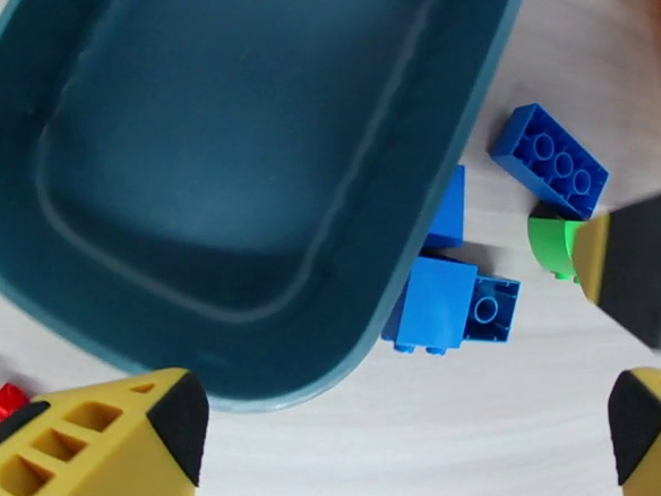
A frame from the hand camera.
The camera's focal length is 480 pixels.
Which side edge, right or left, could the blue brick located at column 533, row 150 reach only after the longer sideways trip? left
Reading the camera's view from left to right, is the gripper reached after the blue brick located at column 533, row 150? no
